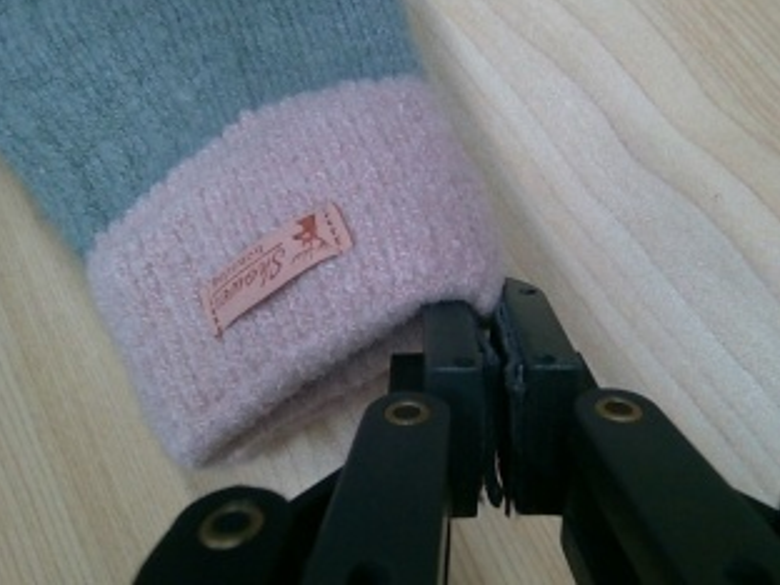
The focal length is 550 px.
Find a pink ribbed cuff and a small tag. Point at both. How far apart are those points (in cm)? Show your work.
Pink ribbed cuff: at (348, 146), depth ~ 11.3 cm
Small tag: at (313, 241), depth ~ 9.7 cm
Offset in the image plane ~ 2.1 cm
Depth offset = 11.3 - 9.7 = 1.6 cm
Distance = sqrt(offset in the image plane**2 + depth offset**2) = sqrt(2.1**2 + 1.6**2) = 2.6 cm
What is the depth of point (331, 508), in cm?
5.3
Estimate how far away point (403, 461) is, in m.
0.061
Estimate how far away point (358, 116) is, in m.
0.129
